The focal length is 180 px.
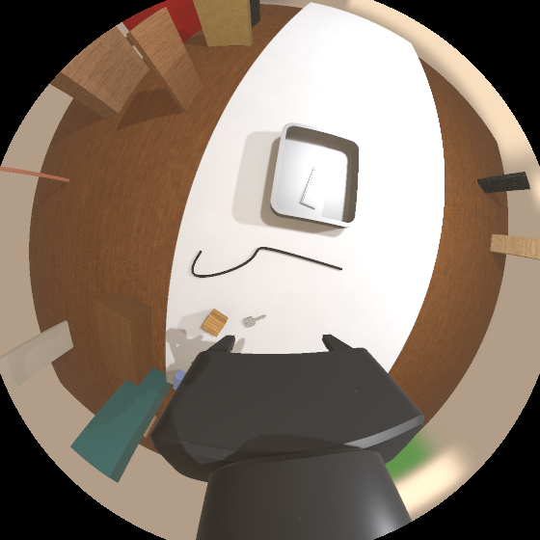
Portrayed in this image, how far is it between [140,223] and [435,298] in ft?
9.195

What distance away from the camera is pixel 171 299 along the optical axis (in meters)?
0.326

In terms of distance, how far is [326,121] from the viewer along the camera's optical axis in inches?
10.66

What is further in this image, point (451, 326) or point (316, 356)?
point (451, 326)

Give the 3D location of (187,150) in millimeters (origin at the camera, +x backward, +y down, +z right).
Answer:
(-1047, -896, -620)

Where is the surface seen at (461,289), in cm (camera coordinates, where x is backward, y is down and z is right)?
(-127.9, 24.0, 232.2)

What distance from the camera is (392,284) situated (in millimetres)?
329

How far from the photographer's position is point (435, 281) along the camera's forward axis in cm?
124.7

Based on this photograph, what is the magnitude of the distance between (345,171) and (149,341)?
5.769 feet

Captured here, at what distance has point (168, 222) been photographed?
3.725 feet

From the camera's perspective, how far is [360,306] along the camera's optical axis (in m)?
0.334

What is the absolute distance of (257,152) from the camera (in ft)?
0.930

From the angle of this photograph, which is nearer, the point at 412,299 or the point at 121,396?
the point at 412,299

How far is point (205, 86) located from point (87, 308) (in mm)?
2569

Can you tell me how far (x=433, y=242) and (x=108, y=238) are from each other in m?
2.040

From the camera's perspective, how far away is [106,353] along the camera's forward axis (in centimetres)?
99.1

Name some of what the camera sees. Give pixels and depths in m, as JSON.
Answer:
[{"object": "cube", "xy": [215, 322], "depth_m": 0.299}, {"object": "hex key", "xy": [307, 189], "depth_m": 0.292}, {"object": "tray", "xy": [326, 181], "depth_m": 0.291}]
